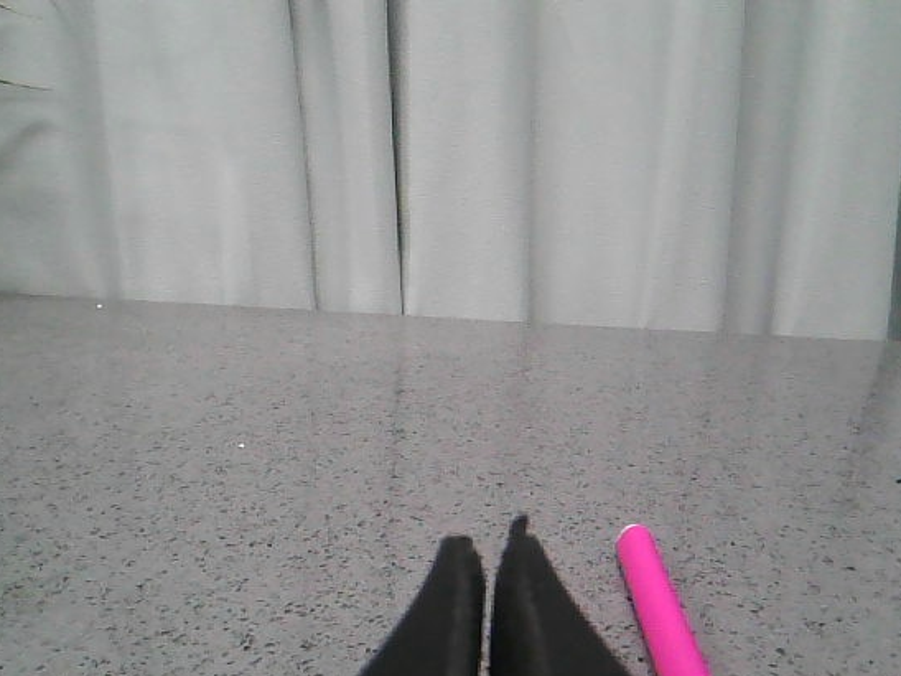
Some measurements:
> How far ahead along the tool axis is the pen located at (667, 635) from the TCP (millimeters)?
Approximately 118 millimeters.
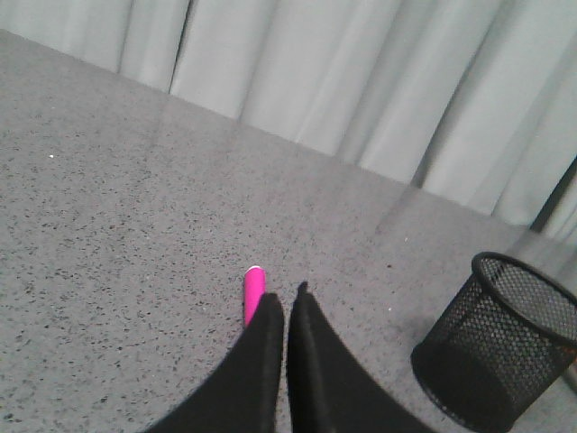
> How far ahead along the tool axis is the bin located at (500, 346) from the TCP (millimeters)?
Approximately 134 millimeters.
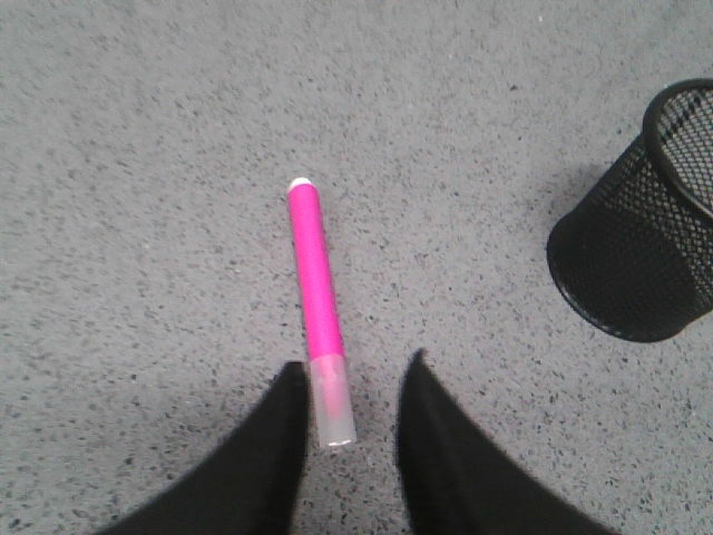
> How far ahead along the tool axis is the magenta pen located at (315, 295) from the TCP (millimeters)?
Approximately 130 millimeters.
